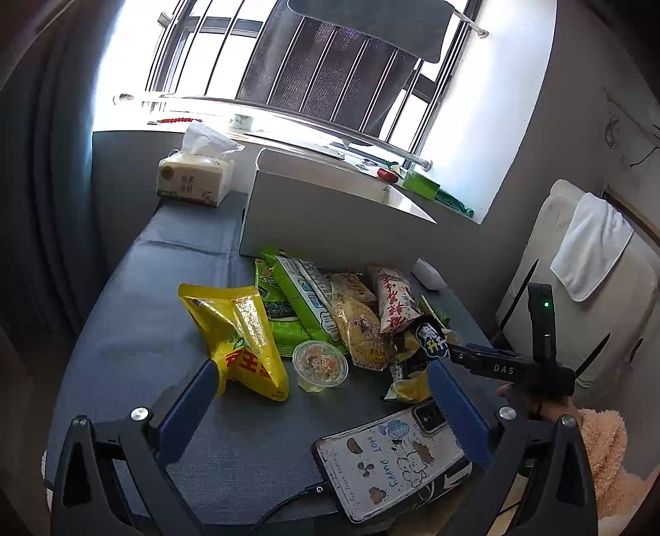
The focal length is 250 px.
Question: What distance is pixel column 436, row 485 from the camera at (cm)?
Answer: 15.0 cm

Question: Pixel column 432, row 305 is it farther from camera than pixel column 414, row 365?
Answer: yes

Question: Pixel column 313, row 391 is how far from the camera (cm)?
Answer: 20.9 cm

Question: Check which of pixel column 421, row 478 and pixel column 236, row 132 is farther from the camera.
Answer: pixel column 236, row 132

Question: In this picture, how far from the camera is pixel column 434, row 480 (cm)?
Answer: 15.4 cm

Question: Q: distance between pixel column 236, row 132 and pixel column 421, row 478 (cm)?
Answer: 75.0 cm

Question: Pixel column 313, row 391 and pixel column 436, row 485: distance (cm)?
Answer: 14.4 cm

